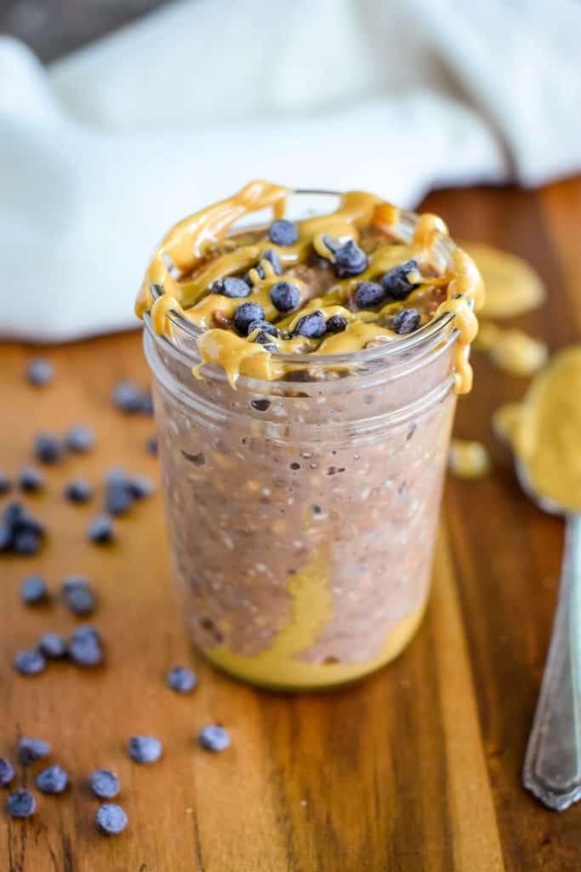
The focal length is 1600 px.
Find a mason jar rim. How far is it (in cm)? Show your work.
Pixel: (337, 358)
Opposite edges: (156, 336), (452, 313)
Apparent span = sqrt((452 - 156)**2 + (336 - 313)**2) = 297 px
Actual span ~ 6.8 cm
Distance from the camera = focal length * actual span / apparent span = 1600 * 6.8 / 297 = 36.6 cm
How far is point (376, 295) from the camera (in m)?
0.383
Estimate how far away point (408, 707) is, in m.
0.427
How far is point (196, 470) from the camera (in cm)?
39.1
